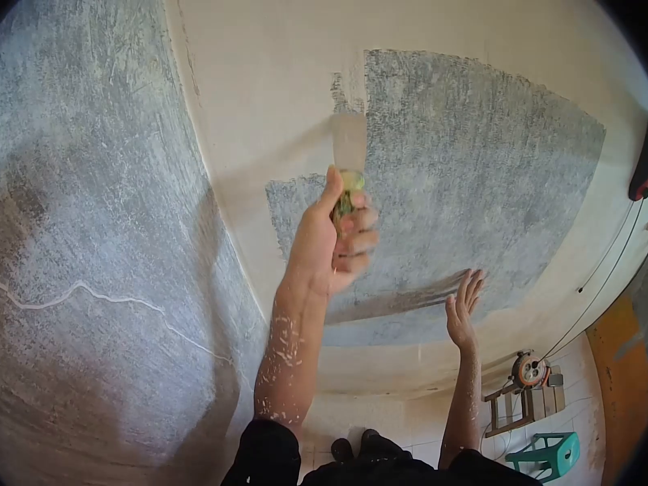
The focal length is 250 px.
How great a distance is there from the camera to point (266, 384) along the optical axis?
0.285 m

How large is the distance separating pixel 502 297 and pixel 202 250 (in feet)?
2.271

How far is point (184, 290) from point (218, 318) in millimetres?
110

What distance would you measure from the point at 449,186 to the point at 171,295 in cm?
40.0

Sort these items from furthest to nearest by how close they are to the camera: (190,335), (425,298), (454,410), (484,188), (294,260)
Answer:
(425,298), (454,410), (484,188), (190,335), (294,260)

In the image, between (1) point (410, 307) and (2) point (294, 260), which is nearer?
(2) point (294, 260)

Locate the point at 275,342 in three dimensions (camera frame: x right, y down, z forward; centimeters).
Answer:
(-5.6, 11.7, 27.3)

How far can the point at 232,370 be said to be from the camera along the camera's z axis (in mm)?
397

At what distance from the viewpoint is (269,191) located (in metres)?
0.349

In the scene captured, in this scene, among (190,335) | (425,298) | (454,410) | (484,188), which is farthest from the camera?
(425,298)

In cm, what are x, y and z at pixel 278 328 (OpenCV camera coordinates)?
(-5.0, 9.5, 26.5)

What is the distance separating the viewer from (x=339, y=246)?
0.245 meters

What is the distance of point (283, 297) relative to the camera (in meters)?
0.248

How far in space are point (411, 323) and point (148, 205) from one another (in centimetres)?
61.8

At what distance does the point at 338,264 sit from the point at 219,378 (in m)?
0.294

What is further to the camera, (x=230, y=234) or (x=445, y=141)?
(x=230, y=234)

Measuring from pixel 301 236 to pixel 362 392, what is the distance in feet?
4.132

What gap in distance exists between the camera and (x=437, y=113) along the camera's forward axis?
25.8 centimetres

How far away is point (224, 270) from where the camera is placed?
38.8cm

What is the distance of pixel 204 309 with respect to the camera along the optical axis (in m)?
0.321

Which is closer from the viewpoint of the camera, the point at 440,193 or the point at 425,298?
the point at 440,193

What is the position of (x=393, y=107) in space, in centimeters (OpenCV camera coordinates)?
(8.6, -16.3, 26.0)

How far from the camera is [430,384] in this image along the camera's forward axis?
108.9cm
